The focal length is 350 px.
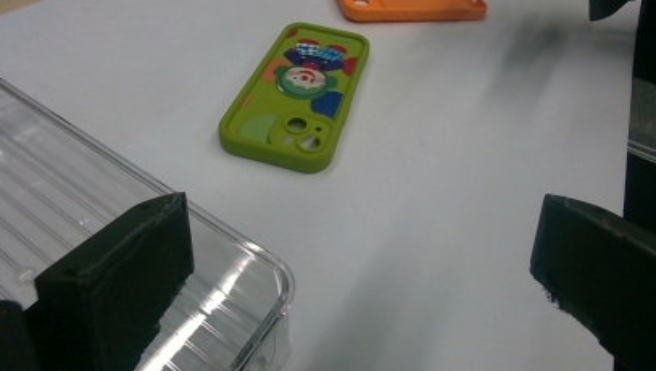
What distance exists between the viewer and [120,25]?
0.306 m

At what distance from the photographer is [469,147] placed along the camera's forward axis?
0.244 m

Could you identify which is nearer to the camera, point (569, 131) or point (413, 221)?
point (413, 221)

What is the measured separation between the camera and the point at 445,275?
0.606 feet

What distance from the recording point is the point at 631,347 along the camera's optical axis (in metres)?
0.067

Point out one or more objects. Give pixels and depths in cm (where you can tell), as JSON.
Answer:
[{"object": "clear plastic tray", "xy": [86, 223]}, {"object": "green phone case", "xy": [300, 99], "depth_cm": 24.4}]

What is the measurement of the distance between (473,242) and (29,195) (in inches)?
9.82

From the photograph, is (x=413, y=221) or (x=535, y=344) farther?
(x=413, y=221)

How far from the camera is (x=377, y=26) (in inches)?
13.12

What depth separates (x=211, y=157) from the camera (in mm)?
221

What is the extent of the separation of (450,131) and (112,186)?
0.223 metres

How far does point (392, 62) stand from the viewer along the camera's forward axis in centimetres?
30.0

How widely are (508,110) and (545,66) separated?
3.36 inches

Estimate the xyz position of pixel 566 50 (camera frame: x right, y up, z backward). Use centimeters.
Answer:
(23.1, 13.0, -33.3)

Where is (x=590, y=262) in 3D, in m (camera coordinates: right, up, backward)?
(0.056, -0.016, -0.074)

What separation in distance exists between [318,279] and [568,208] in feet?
0.404

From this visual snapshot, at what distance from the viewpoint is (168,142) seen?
0.226 metres

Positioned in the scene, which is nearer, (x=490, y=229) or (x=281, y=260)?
(x=281, y=260)
